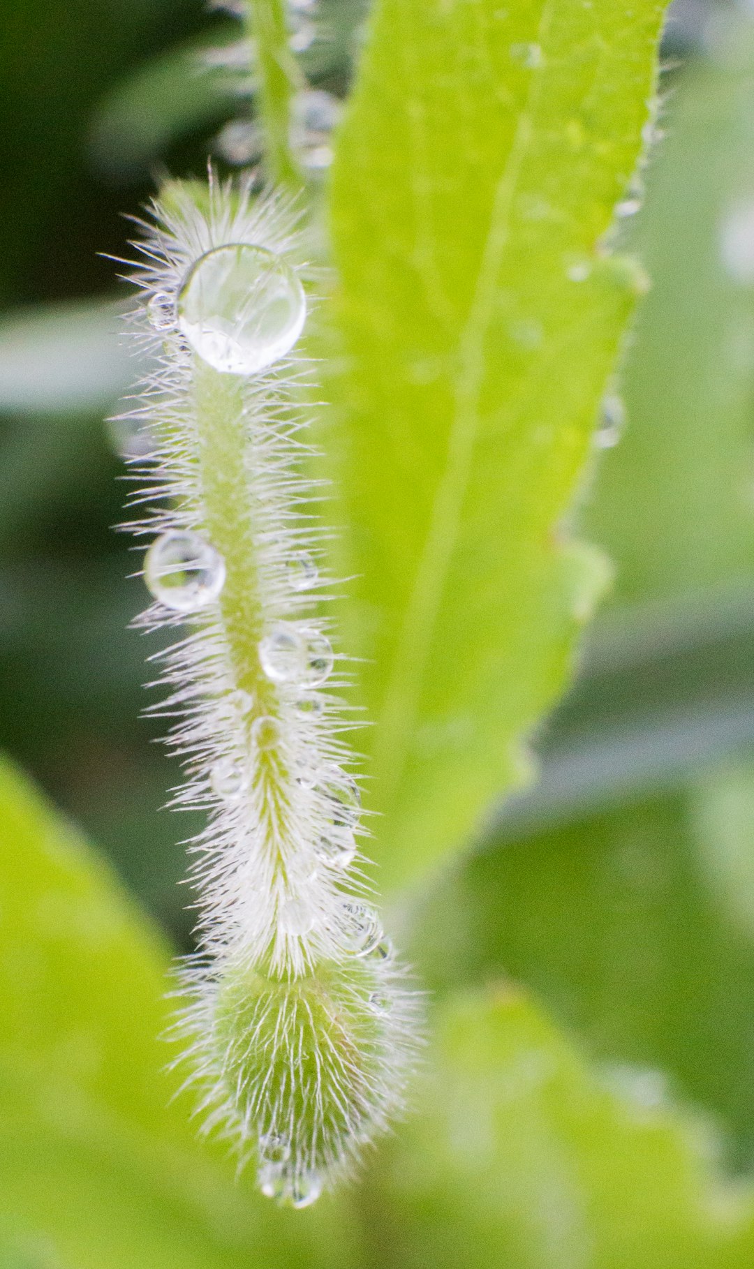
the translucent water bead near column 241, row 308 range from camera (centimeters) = 4.2
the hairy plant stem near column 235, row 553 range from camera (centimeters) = 4.3
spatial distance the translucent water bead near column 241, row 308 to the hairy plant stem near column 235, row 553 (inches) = 0.2
